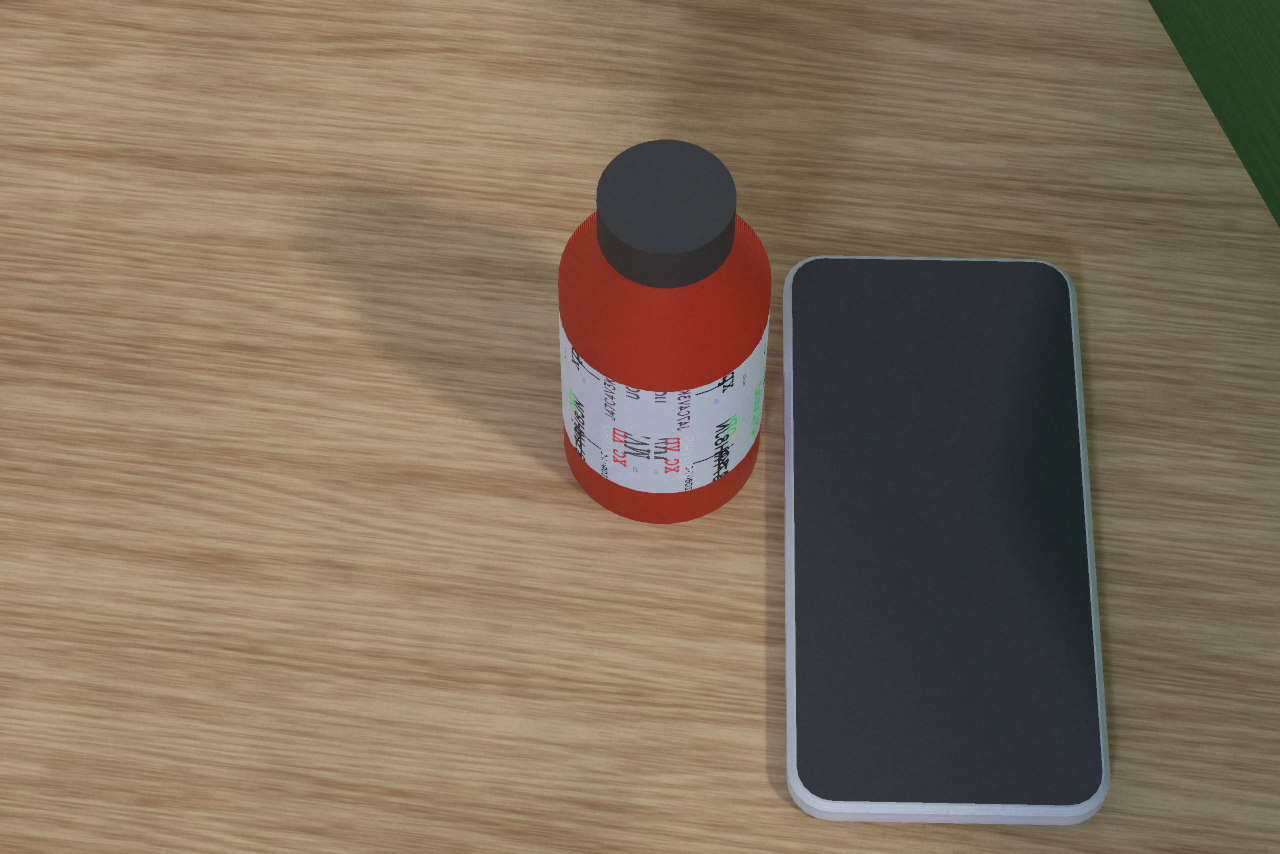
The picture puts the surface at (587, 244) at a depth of 24.8 in.
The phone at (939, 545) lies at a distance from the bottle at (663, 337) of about 3.8 in.
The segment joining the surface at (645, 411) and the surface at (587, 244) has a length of 1.6 in.
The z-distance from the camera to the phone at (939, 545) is 26.6 in.
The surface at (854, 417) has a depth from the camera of 27.3 in.
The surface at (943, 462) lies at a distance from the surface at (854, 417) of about 1.0 in.
